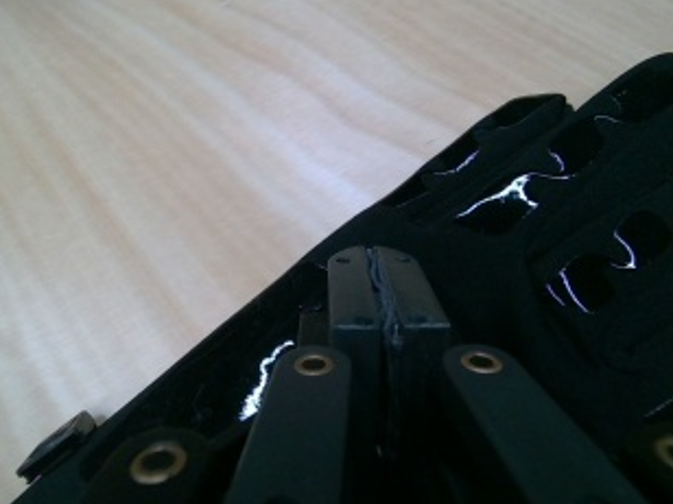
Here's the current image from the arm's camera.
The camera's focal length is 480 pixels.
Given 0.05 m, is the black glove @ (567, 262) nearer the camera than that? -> No
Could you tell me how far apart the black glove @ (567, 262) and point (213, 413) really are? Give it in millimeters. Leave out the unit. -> 79
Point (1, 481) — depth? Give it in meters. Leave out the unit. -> 0.103
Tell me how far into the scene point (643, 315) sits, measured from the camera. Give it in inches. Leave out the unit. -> 3.8
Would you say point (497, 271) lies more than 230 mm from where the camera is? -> No
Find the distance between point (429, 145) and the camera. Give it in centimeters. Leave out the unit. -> 13.6
